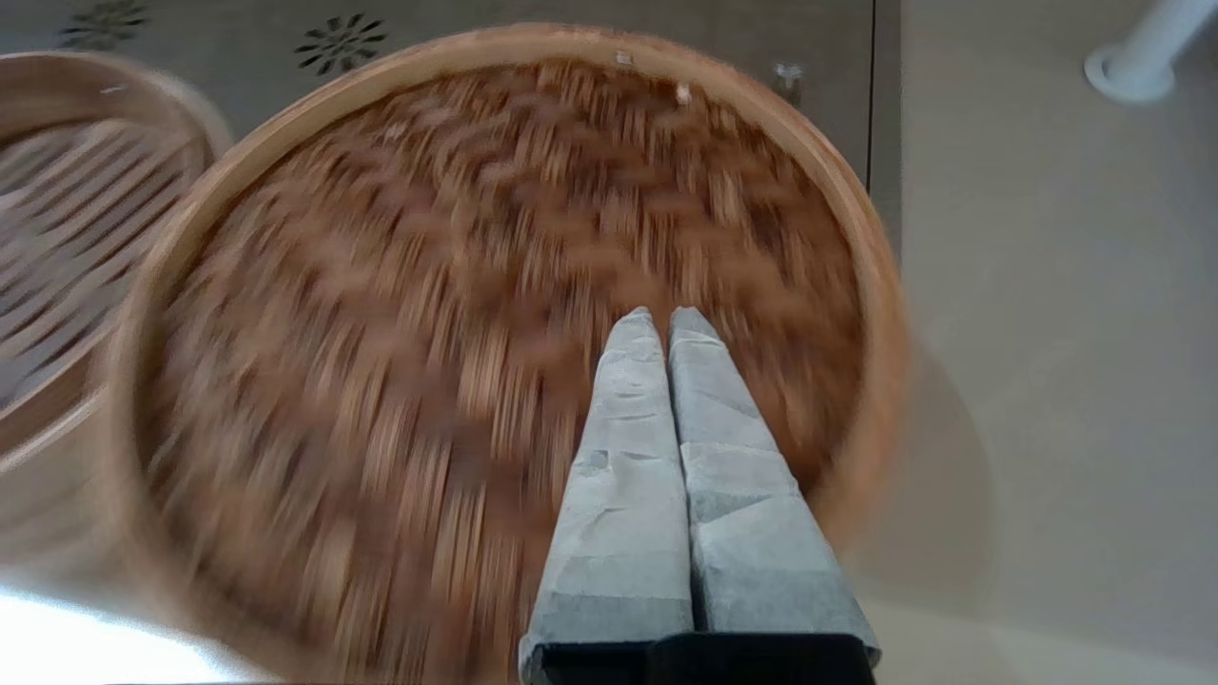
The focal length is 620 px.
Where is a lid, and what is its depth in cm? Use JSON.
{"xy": [456, 332], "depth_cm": 20.0}
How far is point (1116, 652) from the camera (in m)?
0.288
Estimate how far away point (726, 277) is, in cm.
20.1
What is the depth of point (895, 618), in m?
0.303
